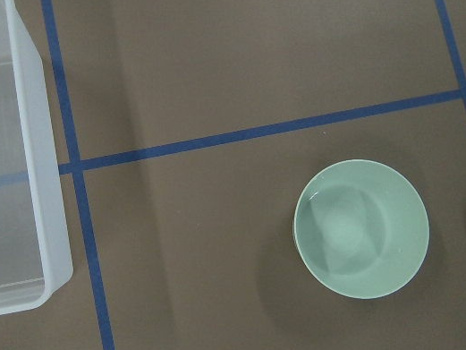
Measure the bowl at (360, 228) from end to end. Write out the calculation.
True span ≈ 12.0 cm
Opposite edges: (330, 166), (393, 291)
Apparent span = √((393 - 330)² + (291 - 166)²) = 140 px
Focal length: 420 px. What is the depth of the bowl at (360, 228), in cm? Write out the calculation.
Depth = focal length · true span / apparent span = 420 · 12.0 / 140 = 36.0 cm
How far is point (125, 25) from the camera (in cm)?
40.7
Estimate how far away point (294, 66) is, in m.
0.41
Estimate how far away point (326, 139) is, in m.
0.41
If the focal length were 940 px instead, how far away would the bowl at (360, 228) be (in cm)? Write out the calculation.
Depth = focal length · true span / apparent span = 940 · 12.0 / 140 = 80.6 cm
